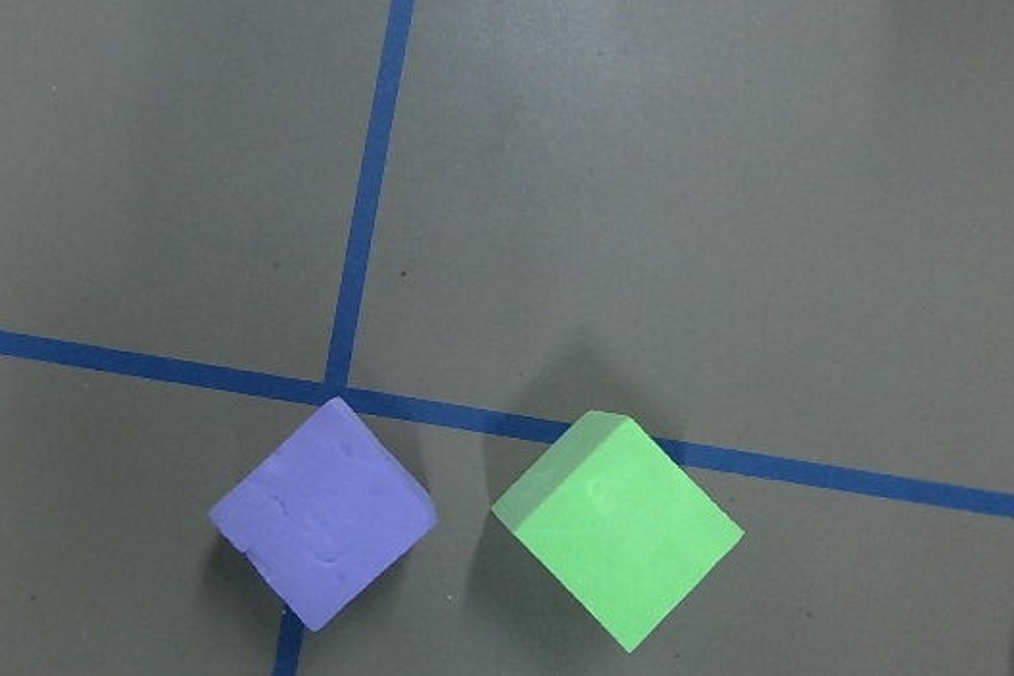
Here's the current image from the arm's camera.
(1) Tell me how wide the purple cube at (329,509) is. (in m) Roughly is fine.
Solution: 0.06 m
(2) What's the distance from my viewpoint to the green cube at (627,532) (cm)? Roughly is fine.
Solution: 32 cm
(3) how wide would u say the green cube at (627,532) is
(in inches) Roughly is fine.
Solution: 3 in
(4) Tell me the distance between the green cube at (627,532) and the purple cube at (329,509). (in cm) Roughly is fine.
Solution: 11 cm
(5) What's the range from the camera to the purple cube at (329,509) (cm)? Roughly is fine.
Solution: 32 cm
